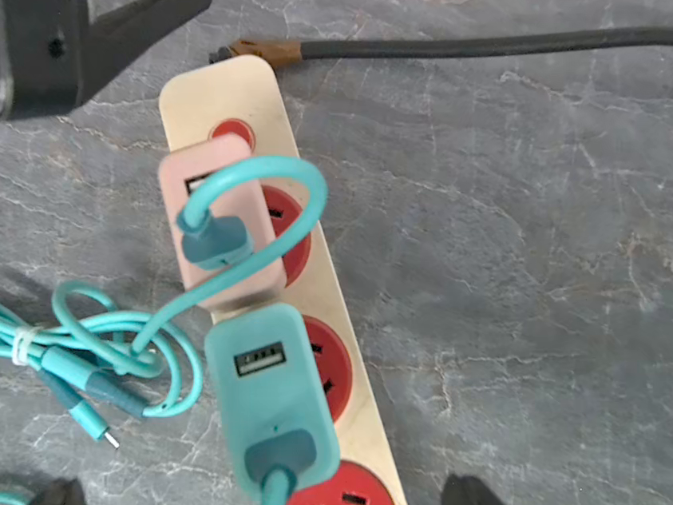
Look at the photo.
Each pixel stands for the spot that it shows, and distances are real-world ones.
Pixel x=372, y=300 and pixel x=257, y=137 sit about 7.6 centimeters from each other.
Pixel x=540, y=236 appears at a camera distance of 23.1 centimeters.
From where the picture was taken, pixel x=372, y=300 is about 22.0 centimeters away.
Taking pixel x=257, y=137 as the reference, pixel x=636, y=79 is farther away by 5.1 centimeters.
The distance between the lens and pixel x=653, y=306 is 23.2 centimeters.
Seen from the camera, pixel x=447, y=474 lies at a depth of 21.4 centimeters.
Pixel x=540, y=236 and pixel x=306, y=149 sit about 10.0 centimeters from each other.
